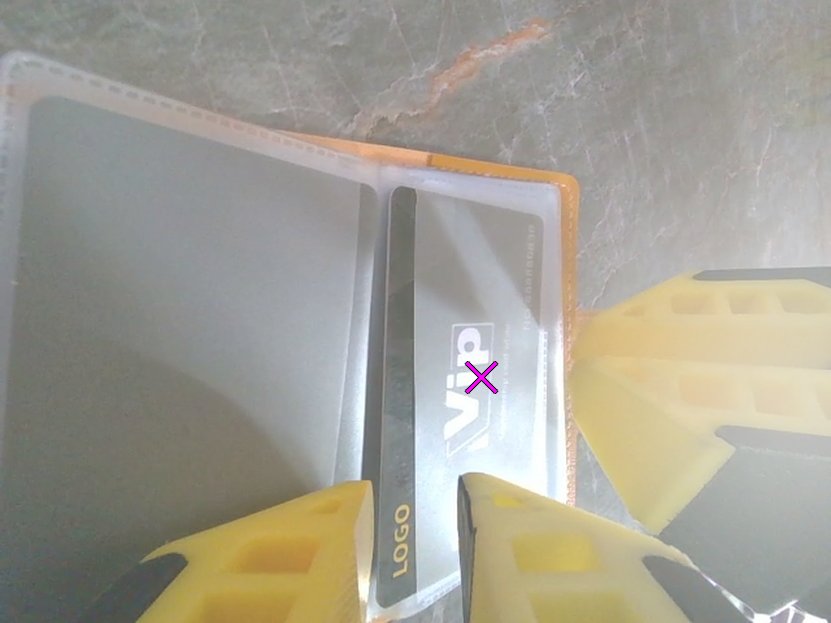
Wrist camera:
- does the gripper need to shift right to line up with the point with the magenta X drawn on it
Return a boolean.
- True
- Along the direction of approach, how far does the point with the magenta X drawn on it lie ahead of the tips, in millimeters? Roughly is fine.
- ~34 mm.
